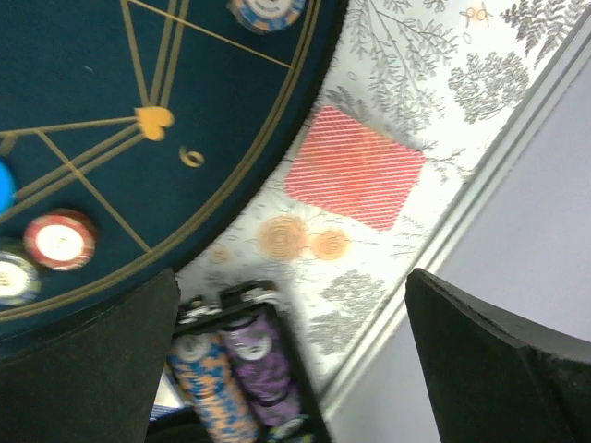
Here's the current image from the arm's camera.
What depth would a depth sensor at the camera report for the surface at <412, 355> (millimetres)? About 377 mm
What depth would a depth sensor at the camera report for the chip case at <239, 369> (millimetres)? About 313 mm
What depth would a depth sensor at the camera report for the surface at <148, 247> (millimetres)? About 297 mm
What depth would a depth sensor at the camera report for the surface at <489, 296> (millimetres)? About 330 mm
